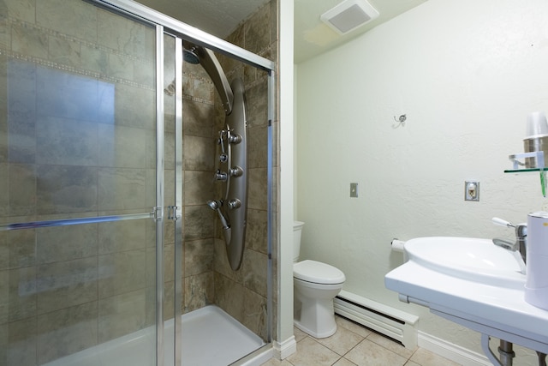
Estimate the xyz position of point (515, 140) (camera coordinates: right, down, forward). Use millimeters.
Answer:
(1369, -243, 1354)

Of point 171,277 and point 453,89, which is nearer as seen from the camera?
point 171,277

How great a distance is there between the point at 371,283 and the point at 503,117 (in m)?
1.43

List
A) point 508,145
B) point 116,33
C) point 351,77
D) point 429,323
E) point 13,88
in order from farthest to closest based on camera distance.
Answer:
point 351,77 > point 429,323 > point 508,145 > point 116,33 > point 13,88

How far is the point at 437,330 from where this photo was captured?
5.22 feet

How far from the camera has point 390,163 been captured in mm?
1856

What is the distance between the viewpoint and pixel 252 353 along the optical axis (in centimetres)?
150

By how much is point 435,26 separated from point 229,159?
171 centimetres

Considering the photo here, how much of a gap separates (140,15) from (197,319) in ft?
7.03

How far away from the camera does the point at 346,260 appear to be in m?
2.11

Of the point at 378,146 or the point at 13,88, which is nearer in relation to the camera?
the point at 13,88

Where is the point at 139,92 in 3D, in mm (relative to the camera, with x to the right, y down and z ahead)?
(-659, -444, 1165)

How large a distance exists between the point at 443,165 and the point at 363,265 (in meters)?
0.98

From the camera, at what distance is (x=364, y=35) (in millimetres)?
1977

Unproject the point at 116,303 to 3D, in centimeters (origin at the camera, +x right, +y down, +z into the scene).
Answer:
(-74, 57, 113)

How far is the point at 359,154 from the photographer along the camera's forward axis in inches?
79.9

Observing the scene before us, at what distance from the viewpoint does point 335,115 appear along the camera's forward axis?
7.17 ft

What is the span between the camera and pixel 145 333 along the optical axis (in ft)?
3.83

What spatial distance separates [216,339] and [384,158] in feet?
6.13

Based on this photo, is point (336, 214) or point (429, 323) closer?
point (429, 323)

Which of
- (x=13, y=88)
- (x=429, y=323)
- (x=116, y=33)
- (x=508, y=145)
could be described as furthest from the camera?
(x=429, y=323)

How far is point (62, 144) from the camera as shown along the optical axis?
100 cm

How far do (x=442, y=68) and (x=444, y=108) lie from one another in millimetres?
273
